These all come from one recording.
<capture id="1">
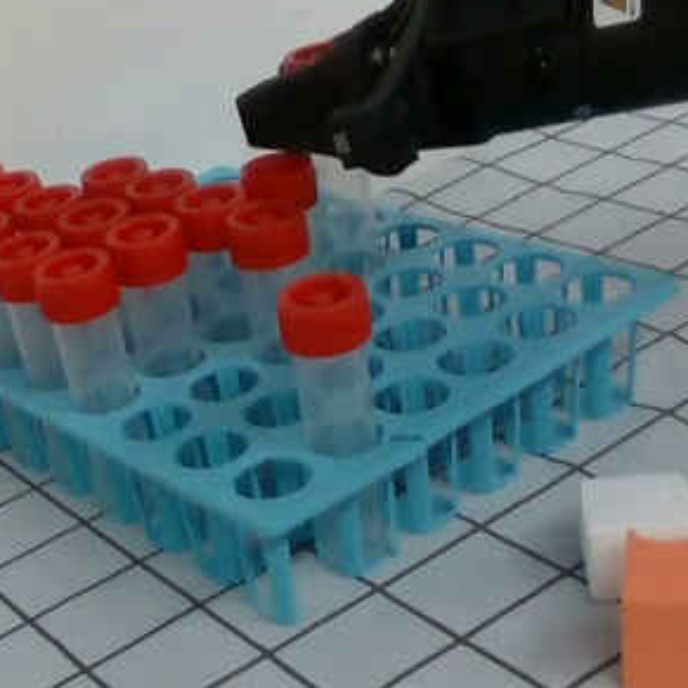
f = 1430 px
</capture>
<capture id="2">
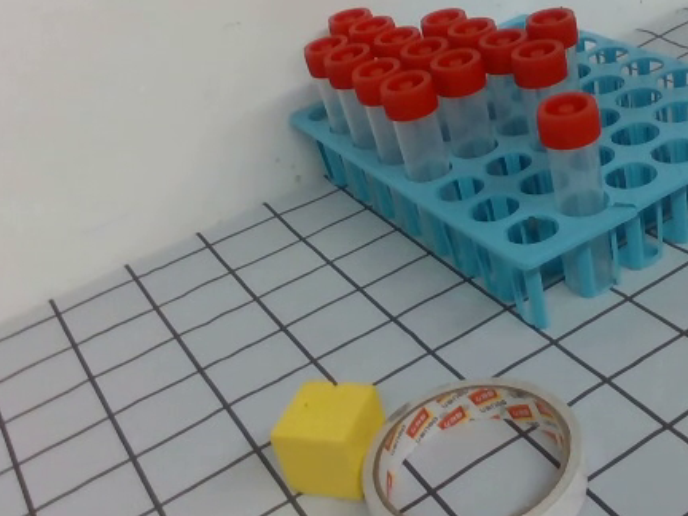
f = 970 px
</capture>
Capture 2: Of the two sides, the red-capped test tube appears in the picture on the right.
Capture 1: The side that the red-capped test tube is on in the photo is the left.
